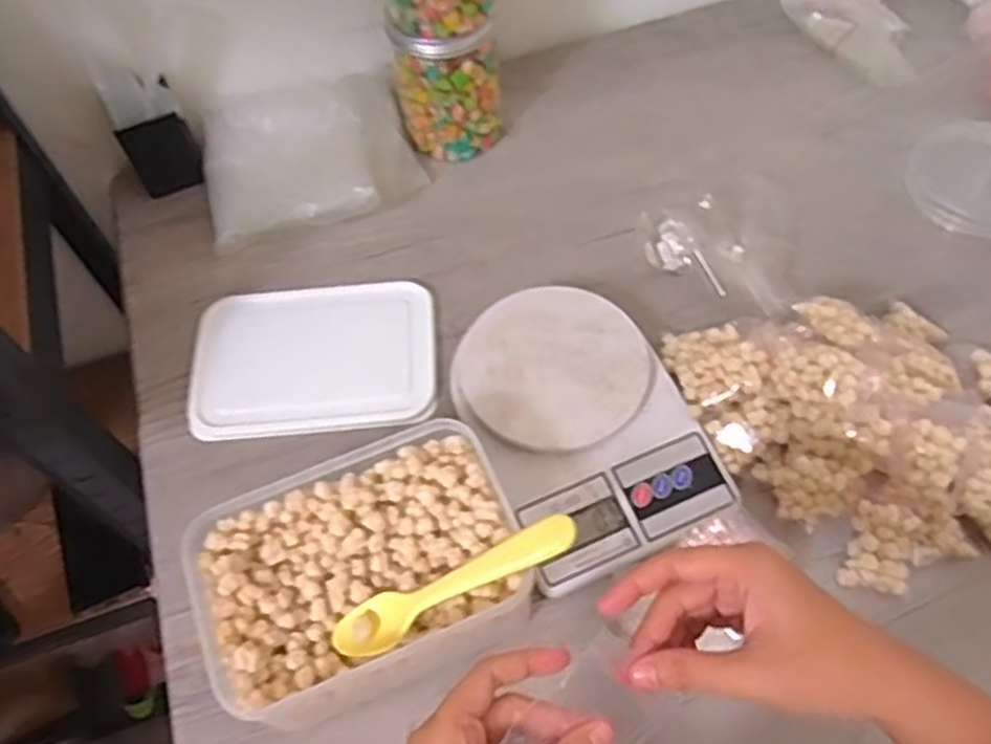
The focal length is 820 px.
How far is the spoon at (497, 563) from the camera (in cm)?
46.8
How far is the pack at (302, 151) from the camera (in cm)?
71.7
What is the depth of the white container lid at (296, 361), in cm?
63.6
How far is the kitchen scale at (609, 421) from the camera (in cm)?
58.5
